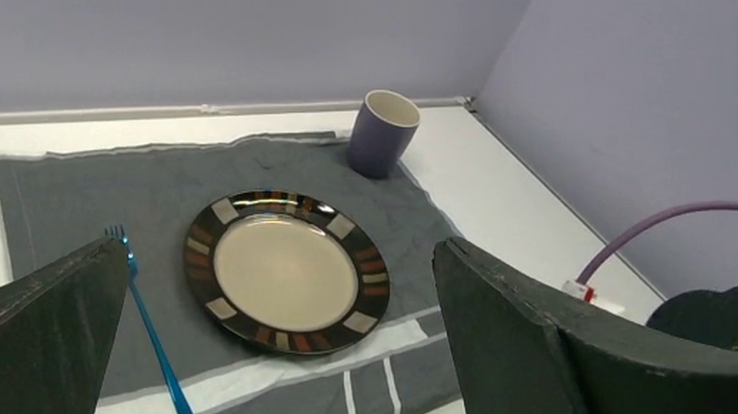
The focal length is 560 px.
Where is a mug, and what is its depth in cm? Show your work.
Pixel: (386, 126)
Endpoints: (364, 175), (399, 94)
Apparent size = √((399 - 364)² + (175 - 94)²) = 88 px
True size ≈ 12.3 cm
Depth = focal length × true size / apparent size = 560 × 12.3 / 88 = 78.3 cm
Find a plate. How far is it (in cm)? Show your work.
Pixel: (284, 271)
Endpoints: (185, 266), (388, 279)
Apparent size = √((388 - 185)² + (279 - 266)²) = 203 px
True size ≈ 22.0 cm
Depth = focal length × true size / apparent size = 560 × 22.0 / 203 = 60.7 cm
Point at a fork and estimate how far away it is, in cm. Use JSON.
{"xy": [153, 337], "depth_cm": 49.9}
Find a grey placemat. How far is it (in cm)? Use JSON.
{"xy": [271, 411], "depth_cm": 47.8}
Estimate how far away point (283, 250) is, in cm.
61.9
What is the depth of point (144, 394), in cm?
45.8
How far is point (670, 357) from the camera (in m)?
0.07
